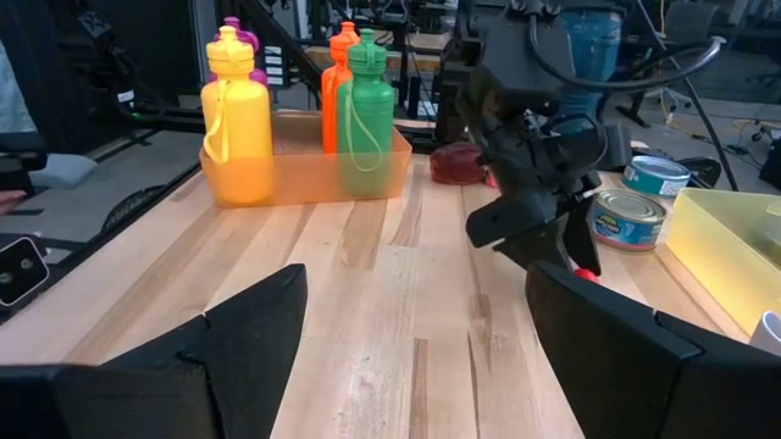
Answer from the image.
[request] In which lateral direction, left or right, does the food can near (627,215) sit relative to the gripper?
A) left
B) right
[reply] B)
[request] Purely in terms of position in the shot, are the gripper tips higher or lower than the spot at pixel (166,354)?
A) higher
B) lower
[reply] A)
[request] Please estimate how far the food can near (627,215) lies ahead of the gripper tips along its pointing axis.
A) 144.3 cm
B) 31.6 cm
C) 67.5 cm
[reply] B)
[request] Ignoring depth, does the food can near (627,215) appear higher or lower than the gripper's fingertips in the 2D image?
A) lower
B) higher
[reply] B)
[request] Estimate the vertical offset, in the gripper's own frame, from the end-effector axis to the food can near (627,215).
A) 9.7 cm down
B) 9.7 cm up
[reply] A)
